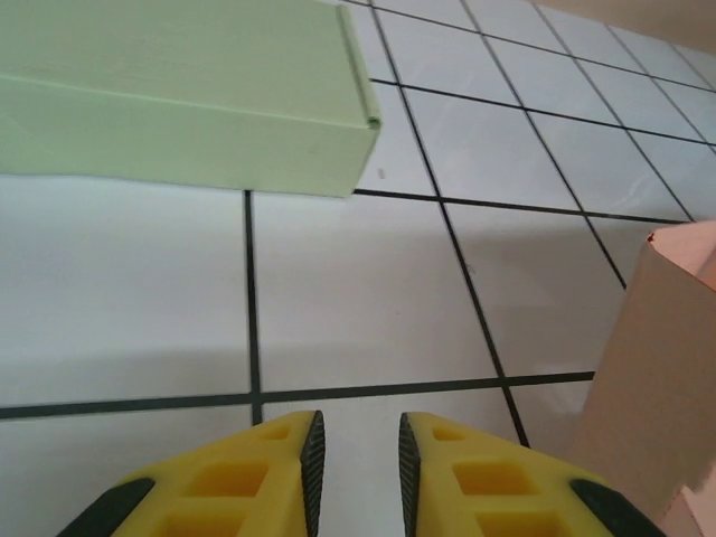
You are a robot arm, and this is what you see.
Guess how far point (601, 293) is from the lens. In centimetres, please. 23.1 cm.
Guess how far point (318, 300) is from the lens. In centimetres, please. 17.7 cm.
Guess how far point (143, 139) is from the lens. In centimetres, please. 16.6 cm.
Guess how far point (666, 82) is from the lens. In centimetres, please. 44.5 cm.
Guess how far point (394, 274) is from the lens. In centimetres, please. 19.6 cm.
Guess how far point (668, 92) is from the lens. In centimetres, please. 43.0 cm.
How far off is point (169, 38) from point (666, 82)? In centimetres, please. 48.4 cm.
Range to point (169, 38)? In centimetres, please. 17.5 cm.
